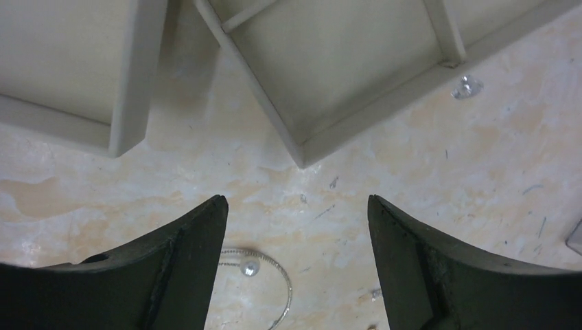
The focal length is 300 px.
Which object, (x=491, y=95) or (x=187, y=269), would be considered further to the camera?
(x=491, y=95)

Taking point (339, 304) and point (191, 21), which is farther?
point (339, 304)

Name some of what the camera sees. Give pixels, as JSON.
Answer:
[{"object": "clear compartment tray", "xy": [302, 146]}, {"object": "thin wire hoop", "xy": [287, 290]}]

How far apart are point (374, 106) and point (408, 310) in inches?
5.18

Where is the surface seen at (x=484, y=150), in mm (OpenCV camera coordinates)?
(151, -12, 235)

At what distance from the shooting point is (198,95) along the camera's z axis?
17.7 cm

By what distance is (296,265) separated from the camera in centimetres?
24.3

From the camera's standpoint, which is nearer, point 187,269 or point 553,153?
point 187,269

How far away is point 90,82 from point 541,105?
30.8 cm

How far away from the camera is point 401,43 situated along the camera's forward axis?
0.189 metres

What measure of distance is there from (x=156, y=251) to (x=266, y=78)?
0.417ft

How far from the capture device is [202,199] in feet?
0.667

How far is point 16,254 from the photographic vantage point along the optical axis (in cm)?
19.2

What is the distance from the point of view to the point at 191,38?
0.538 feet

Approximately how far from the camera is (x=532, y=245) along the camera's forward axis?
29.5 centimetres

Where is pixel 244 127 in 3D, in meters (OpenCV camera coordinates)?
(-0.033, -0.024, 0.190)

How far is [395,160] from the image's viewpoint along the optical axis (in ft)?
0.730

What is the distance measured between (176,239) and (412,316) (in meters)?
0.077
